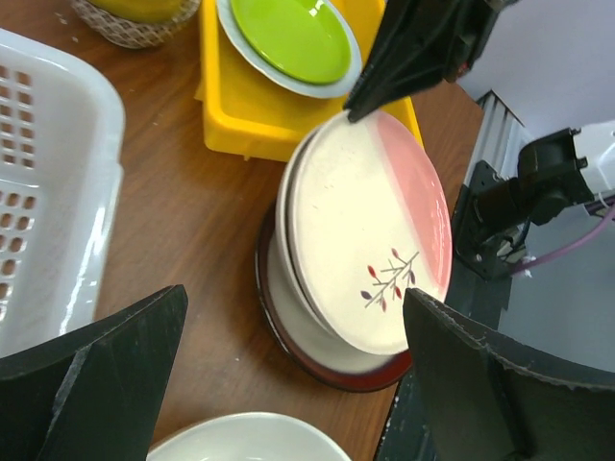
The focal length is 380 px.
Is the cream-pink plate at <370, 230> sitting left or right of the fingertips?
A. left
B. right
B
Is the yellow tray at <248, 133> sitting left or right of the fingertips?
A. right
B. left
B
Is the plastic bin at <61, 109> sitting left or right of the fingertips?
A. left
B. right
A
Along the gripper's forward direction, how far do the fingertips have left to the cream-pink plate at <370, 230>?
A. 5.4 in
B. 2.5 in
A
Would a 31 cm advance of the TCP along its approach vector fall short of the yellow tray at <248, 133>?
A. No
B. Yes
A
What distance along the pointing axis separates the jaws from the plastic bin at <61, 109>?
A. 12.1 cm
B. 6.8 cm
A
